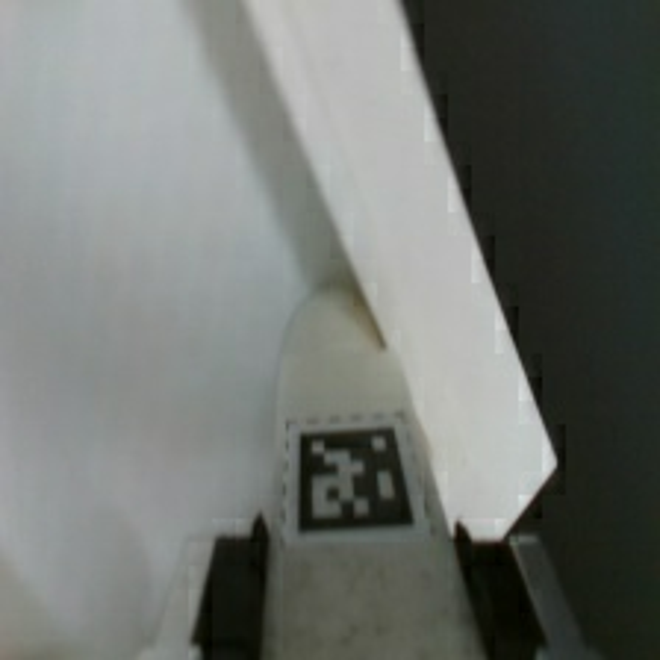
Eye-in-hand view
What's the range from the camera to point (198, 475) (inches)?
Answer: 6 inches
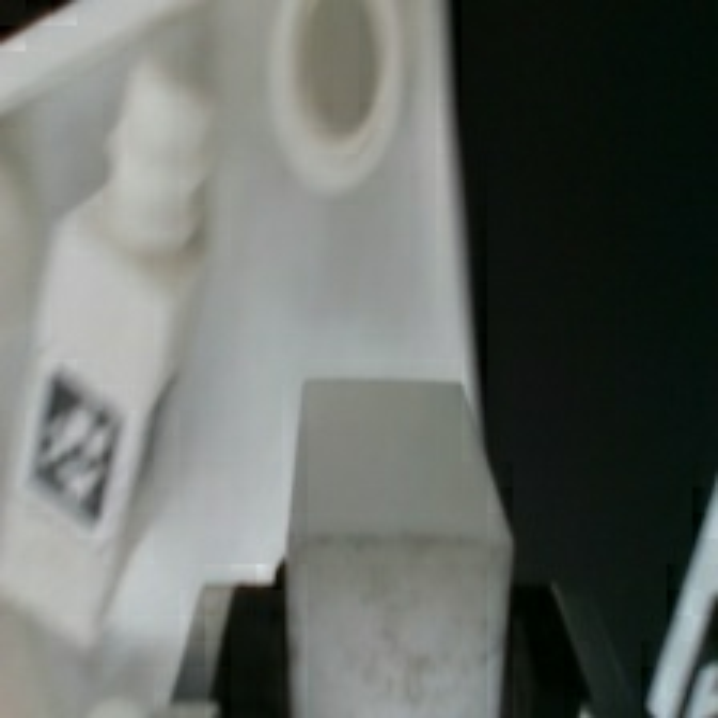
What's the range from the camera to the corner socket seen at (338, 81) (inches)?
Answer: 6 inches
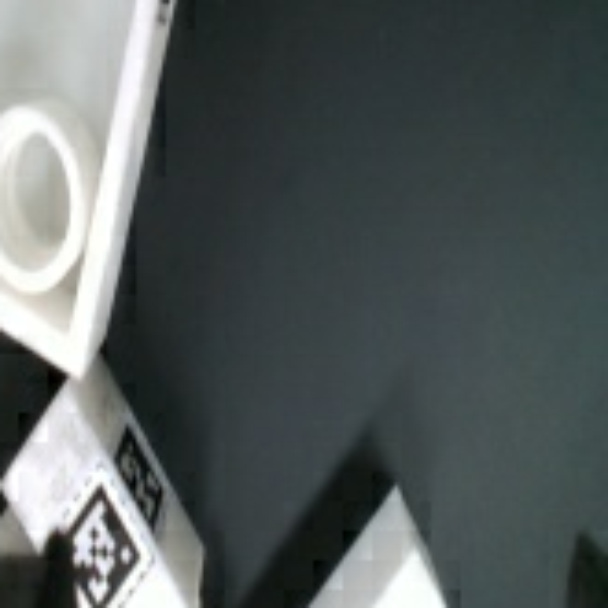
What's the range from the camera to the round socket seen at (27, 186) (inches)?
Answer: 8 inches
